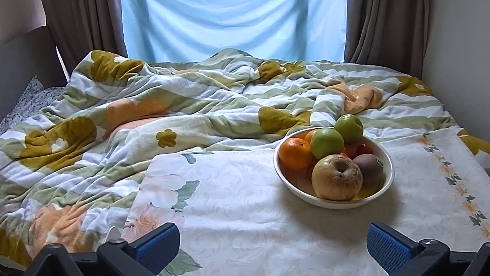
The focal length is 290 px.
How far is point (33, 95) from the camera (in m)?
1.00
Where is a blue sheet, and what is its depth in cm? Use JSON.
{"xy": [280, 4], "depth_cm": 144.6}
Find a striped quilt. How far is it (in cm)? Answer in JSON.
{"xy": [63, 177], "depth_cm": 72.8}
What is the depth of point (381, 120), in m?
0.98
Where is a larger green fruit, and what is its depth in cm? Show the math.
Position in the image: (328, 142)
Edges: (310, 146), (342, 137)
Span in the image = sqrt((342 - 310)^2 + (146 - 137)^2) = 33 px
Actual span ≈ 5.0 cm
Distance from the camera = focal length * actual span / span in the image = 290 * 5.0 / 33 = 43.9 cm
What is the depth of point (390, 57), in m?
1.48
